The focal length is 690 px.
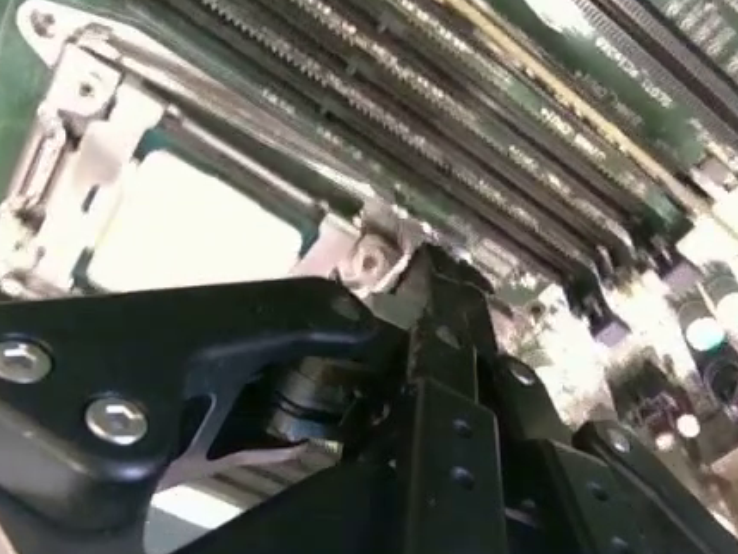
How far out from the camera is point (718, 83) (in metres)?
0.128

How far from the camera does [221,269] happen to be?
16.2 centimetres

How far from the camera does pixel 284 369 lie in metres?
0.103

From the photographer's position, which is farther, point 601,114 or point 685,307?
point 685,307

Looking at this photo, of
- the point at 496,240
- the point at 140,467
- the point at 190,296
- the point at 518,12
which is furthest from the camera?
the point at 496,240

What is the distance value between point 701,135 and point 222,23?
0.328 feet

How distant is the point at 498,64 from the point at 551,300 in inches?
2.47

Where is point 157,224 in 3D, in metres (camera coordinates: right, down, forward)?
(-0.047, -0.012, 0.156)

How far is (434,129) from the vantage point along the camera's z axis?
146mm

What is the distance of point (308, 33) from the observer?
0.136 metres

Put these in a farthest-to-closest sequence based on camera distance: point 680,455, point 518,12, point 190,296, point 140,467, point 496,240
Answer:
point 680,455
point 496,240
point 518,12
point 190,296
point 140,467

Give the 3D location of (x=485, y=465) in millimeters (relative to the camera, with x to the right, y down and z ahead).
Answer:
(15, 24, 85)

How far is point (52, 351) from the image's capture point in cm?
7.4

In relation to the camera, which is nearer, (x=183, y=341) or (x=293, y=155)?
(x=183, y=341)

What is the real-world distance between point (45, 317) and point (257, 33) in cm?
7.9

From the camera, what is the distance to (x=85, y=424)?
0.067 meters

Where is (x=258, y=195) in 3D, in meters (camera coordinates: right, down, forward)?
(-0.024, -0.018, 0.152)

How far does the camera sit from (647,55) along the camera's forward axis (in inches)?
5.04

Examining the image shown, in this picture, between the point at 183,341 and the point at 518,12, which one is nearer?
the point at 183,341

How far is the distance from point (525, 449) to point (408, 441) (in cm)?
2.4

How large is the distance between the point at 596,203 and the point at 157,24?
0.098 meters

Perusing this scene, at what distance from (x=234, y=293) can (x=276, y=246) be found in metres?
0.058

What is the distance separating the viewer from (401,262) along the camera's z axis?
0.162 meters
